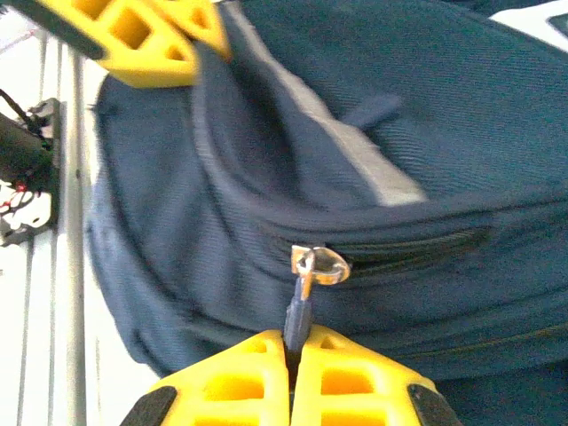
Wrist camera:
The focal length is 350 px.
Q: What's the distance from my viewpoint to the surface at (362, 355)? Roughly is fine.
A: 0.07 metres
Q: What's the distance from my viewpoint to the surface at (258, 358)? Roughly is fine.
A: 0.07 metres
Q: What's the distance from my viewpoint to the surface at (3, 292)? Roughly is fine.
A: 0.34 metres
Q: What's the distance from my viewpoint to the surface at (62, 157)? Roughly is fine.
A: 0.40 metres
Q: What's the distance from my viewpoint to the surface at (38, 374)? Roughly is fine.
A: 0.28 metres
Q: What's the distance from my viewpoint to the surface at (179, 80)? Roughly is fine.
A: 0.13 metres
